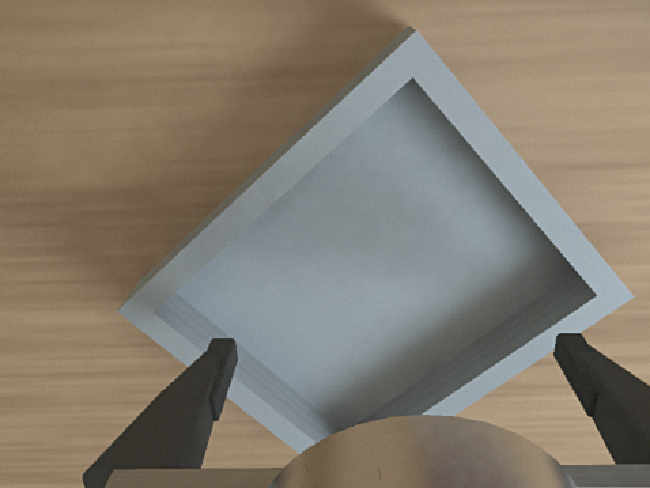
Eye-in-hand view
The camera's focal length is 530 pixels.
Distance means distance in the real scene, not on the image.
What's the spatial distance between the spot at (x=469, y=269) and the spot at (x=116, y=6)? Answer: 127 mm
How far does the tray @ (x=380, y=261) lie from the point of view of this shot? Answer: 168 mm
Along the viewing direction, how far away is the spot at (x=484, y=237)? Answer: 163 mm
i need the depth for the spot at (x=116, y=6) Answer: 142 mm
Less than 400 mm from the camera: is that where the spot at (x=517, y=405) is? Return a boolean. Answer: true
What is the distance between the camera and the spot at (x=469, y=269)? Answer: 168 mm
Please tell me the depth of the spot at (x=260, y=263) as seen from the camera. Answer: 170 mm
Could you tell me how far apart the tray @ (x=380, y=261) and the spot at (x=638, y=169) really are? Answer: 82 mm
